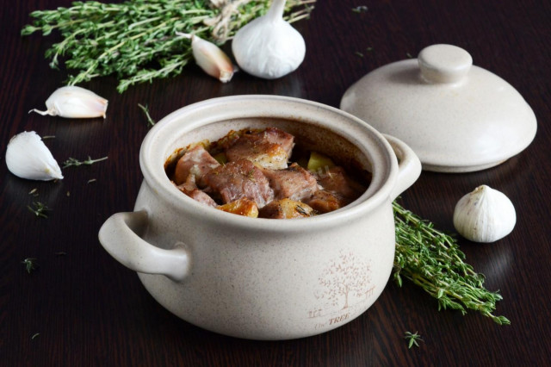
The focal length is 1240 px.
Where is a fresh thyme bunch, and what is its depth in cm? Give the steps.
Location: (439, 267)
Opposite edges: (393, 208), (508, 324)
Size in the image = √((508 - 393)² + (324 - 208)²) = 163 px
Actual size ≈ 9.4 cm
Depth = focal length × actual size / size in the image = 1240 × 9.4 / 163 = 71.5 cm
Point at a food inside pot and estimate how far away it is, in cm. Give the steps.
Location: (264, 176)
Opposite edges: (164, 165), (366, 186)
Size in the image = √((366 - 164)² + (186 - 165)²) = 203 px
Actual size ≈ 11.2 cm
Depth = focal length × actual size / size in the image = 1240 × 11.2 / 203 = 68.4 cm
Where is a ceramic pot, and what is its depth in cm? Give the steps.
Location: (256, 248)
Opposite edges: (104, 245), (391, 212)
Size in the image = √((391 - 104)² + (245 - 212)²) = 289 px
Actual size ≈ 14.8 cm
Depth = focal length × actual size / size in the image = 1240 × 14.8 / 289 = 63.5 cm
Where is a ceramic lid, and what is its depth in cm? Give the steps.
Location: (444, 109)
Opposite edges: (349, 87), (534, 135)
Size in the image = √((534 - 349)² + (135 - 87)²) = 191 px
Actual size ≈ 12.9 cm
Depth = focal length × actual size / size in the image = 1240 × 12.9 / 191 = 83.7 cm
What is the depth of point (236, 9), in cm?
96.7
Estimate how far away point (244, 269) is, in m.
0.619
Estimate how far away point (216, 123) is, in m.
0.700
